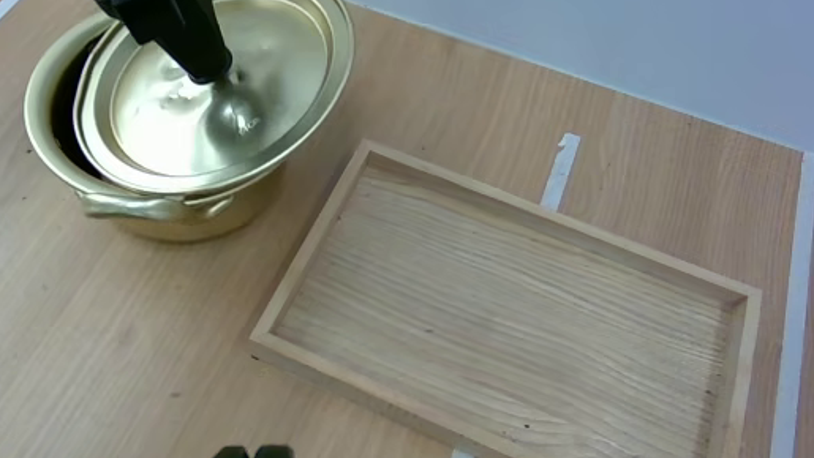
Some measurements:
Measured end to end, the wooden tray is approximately 260 mm.
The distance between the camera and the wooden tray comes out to 360 mm.
